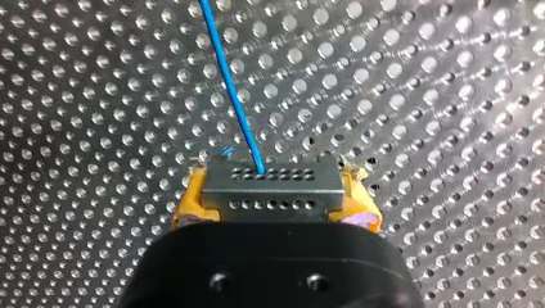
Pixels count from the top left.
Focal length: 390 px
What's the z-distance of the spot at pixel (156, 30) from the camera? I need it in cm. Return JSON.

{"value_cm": 26.0}

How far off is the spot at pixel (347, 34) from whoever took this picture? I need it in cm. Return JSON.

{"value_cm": 23.6}

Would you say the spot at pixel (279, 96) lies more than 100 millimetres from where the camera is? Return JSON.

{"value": true}

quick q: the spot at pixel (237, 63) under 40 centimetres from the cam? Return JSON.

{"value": true}

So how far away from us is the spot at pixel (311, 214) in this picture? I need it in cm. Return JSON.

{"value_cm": 11.9}

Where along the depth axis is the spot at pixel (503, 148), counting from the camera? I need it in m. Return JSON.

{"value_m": 0.240}

